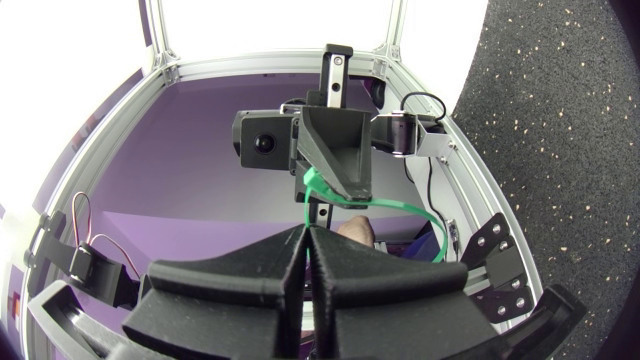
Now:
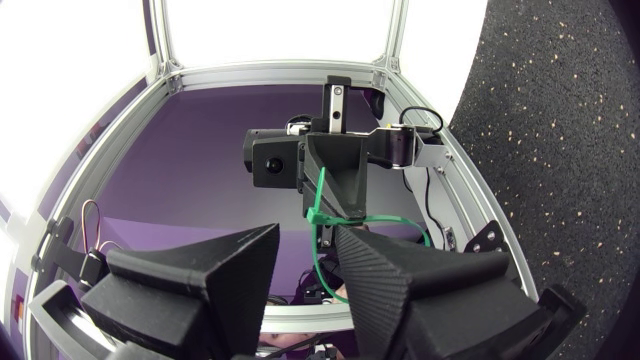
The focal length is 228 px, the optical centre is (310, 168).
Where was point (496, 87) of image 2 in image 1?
[501, 74]
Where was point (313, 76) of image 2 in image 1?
[311, 64]
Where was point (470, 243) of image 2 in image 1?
[474, 236]
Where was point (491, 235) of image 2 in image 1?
[496, 228]
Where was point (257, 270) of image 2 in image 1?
on the gripper
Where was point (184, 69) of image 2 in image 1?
[180, 60]
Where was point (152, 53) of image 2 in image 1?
[148, 45]
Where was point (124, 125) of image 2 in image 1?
[119, 117]
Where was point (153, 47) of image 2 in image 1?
[149, 39]
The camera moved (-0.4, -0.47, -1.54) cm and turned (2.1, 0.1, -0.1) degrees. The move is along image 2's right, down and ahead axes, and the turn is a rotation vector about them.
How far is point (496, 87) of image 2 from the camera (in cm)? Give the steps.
Same point in image 1: (501, 74)
Lens distortion: too large to triangulate
Depth ≈ 25.6 cm
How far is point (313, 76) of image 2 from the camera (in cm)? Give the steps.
Same point in image 1: (311, 64)
Lens distortion: too large to triangulate
Depth ≈ 66.2 cm
